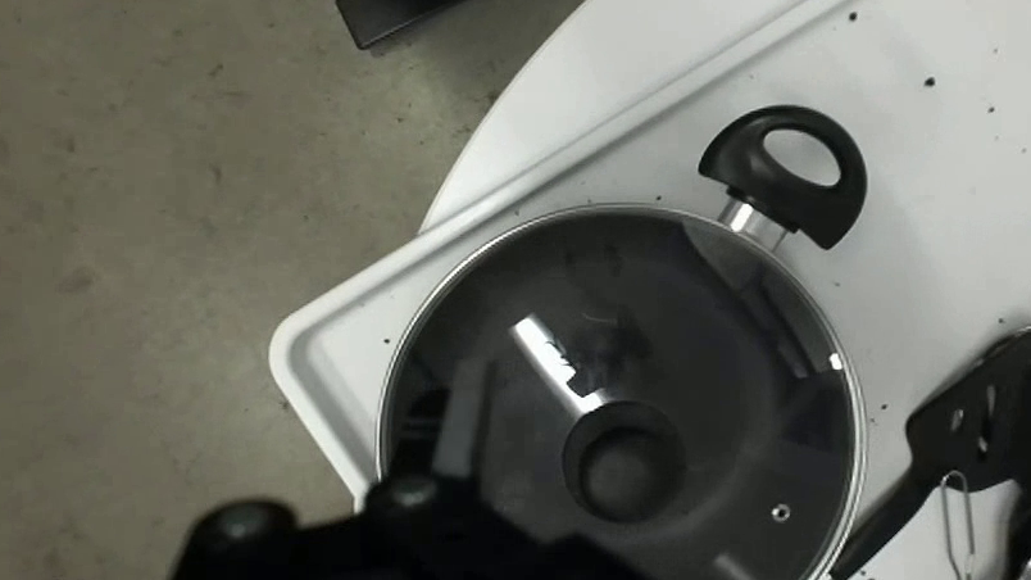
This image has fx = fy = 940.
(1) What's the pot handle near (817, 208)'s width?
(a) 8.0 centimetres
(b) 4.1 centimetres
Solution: a
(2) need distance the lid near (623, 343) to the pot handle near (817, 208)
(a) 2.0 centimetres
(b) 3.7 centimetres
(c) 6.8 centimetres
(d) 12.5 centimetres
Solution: d
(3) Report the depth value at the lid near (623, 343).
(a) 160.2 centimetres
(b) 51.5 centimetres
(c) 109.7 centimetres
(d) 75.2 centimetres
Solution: b
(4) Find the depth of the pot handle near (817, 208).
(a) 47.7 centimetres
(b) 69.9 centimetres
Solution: a
